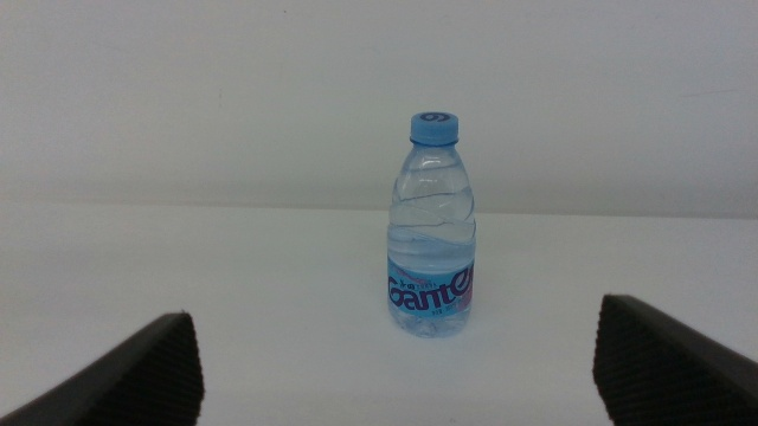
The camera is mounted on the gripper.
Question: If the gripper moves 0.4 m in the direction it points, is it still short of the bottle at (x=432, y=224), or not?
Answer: no

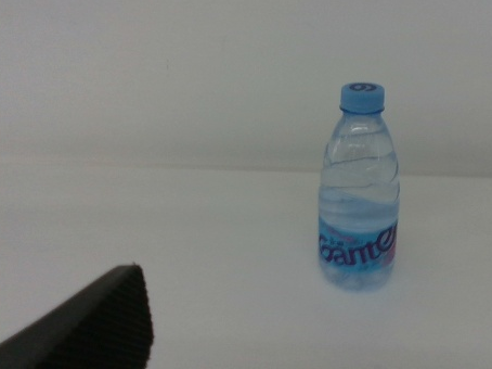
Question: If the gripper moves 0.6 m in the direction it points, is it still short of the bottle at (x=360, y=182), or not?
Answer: no

